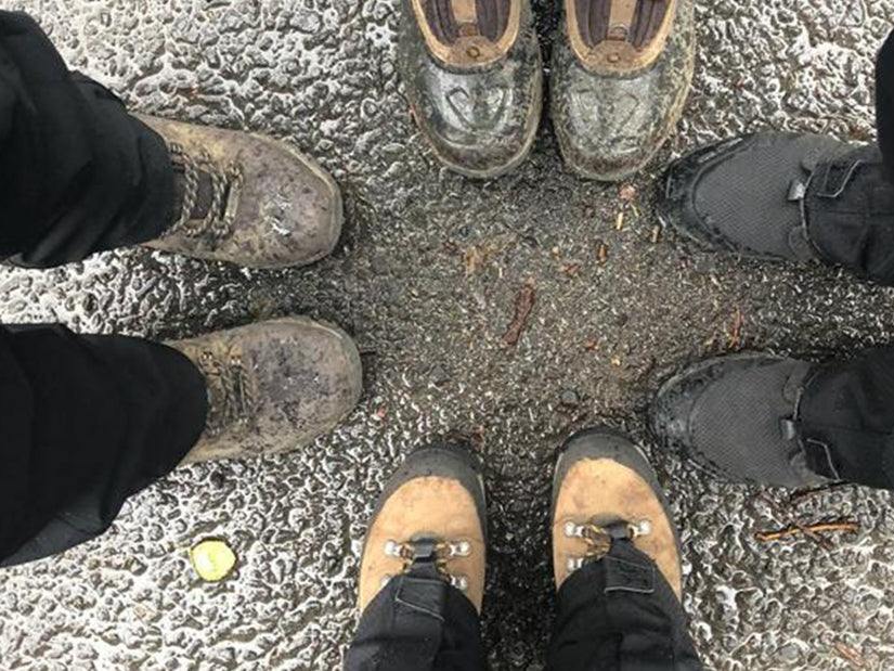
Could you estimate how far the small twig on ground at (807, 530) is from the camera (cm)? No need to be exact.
95 cm.
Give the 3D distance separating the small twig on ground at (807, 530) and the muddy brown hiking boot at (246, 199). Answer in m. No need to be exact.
0.56 m.
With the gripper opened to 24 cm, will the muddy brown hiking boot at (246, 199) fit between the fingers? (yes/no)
Yes.
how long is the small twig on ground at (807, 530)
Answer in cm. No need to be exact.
9 cm.
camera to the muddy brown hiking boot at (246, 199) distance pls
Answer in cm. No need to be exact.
89 cm.
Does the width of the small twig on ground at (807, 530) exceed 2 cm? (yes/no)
No.
